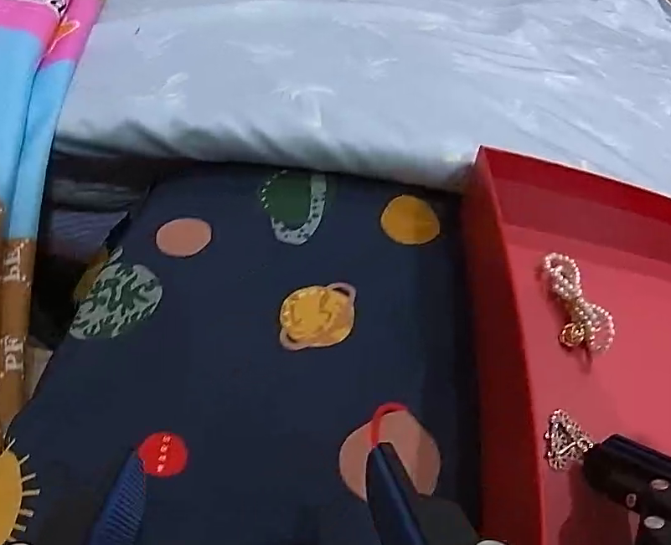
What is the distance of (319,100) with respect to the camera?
0.981 ft

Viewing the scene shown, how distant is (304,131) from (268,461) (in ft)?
0.583

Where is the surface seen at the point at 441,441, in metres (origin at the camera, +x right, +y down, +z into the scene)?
(0.044, 0.066, 0.196)

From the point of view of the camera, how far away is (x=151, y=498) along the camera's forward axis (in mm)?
163

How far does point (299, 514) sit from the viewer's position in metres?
0.168

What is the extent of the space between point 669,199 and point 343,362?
0.753 feet

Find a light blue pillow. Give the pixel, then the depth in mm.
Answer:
(379, 53), 364 mm

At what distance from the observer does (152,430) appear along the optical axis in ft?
0.599

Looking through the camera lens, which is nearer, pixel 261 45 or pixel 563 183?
pixel 563 183

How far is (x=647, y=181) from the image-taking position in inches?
12.23

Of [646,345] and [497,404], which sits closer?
[497,404]

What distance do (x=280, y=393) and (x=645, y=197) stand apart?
0.799ft

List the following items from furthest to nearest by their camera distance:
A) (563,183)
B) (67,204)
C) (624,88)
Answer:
1. (624,88)
2. (67,204)
3. (563,183)

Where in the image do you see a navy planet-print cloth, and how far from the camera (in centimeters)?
(252,362), 21.2 centimeters

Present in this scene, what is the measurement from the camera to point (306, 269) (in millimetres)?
255

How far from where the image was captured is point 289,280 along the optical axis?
249 millimetres

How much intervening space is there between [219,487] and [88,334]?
0.095 metres

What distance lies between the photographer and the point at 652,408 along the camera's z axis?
0.721ft

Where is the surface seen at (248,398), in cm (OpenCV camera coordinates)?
(-3.4, 5.0, 19.9)
